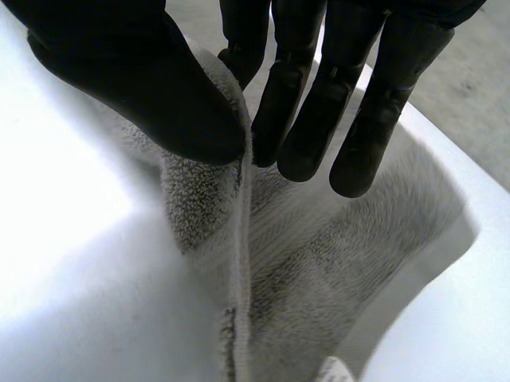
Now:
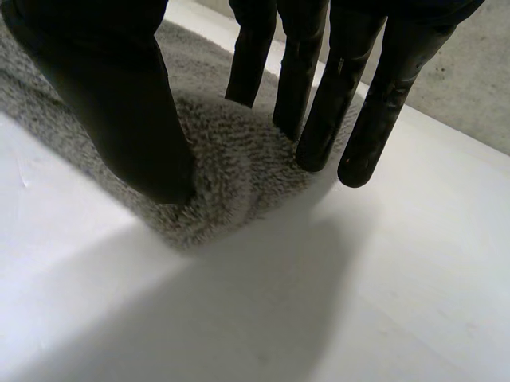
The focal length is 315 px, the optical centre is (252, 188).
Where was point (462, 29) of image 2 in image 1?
[500, 49]
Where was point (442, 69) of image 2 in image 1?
[468, 87]
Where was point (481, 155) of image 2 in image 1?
[472, 184]
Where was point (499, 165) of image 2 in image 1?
[485, 198]
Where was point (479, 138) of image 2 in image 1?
[483, 165]
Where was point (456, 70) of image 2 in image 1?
[481, 91]
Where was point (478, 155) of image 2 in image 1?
[469, 183]
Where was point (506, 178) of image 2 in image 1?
[482, 213]
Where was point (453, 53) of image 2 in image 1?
[482, 73]
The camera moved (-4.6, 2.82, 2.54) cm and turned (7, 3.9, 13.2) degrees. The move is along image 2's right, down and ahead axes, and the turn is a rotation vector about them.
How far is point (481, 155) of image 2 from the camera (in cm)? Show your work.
Match in image 1: (472, 184)
Lens distortion: small
Without the rotation = (472, 184) rotated by (-7, -3.9, -13.2) degrees = (439, 176)
Disparity in x = 439 - 481 = -42 px
Pixels from centre = 439 - 252 = 187 px
Depth = (focal length · move right - pixels from centre · move ahead) / disparity = (315 · (-4.6) - 187 · 2.54) / (-42) = (-1449 - 474.98) / (-42) = -1923.98 / (-42) = 45.8 cm
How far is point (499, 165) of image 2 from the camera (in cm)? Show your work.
Match in image 1: (485, 198)
Lens distortion: small
Without the rotation = (485, 198) rotated by (-7, -3.9, -13.2) degrees = (454, 186)
Disparity in x = 454 - 499 = -45 px
Pixels from centre = 454 - 252 = 202 px
Depth = (focal length · move right - pixels from centre · move ahead) / disparity = (315 · (-4.6) - 202 · 2.54) / (-45) = (-1449 - 513.08) / (-45) = -1962.08 / (-45) = 43.6 cm
